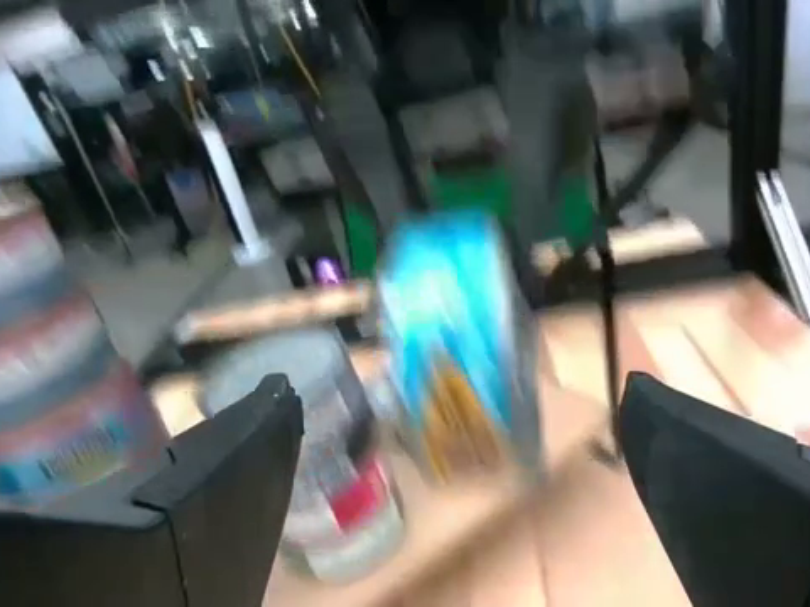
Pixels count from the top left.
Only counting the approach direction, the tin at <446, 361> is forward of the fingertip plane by 0.03m.
